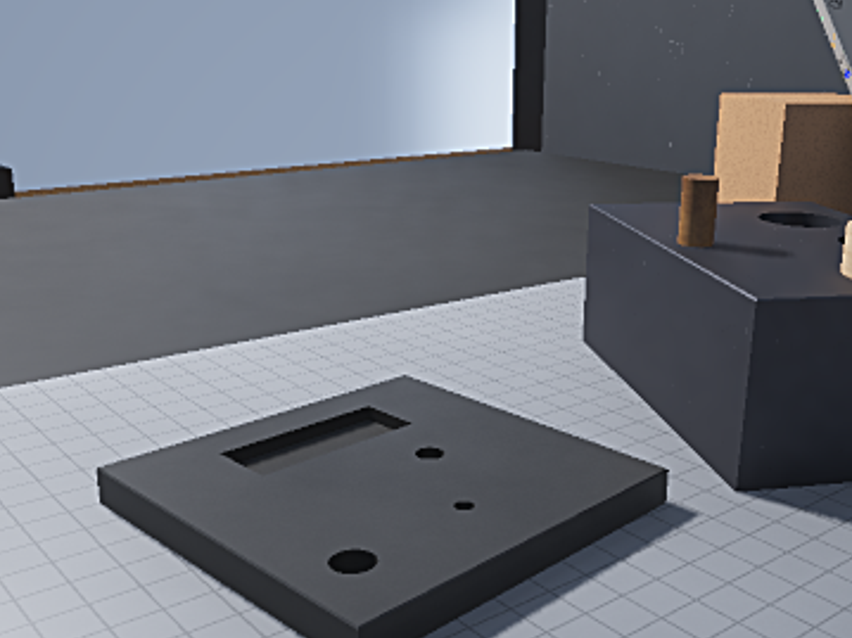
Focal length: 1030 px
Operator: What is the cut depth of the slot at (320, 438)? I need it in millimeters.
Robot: approximately 5 mm
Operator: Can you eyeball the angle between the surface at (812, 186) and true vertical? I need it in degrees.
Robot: approximately 0 deg
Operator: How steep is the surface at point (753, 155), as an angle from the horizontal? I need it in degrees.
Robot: approximately 90 deg
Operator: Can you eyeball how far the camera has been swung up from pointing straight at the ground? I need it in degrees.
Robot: approximately 74 deg
